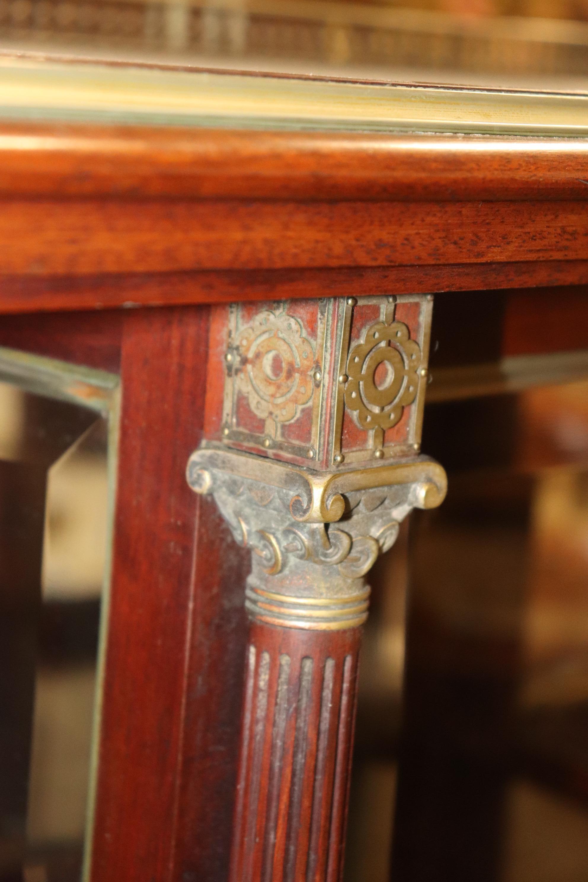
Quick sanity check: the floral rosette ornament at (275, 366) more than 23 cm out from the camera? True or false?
True
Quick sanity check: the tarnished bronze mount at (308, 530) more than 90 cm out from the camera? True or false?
False
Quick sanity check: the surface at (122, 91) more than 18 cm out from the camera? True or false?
True
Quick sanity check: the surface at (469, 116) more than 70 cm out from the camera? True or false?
False
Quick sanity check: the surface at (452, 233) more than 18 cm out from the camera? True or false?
True
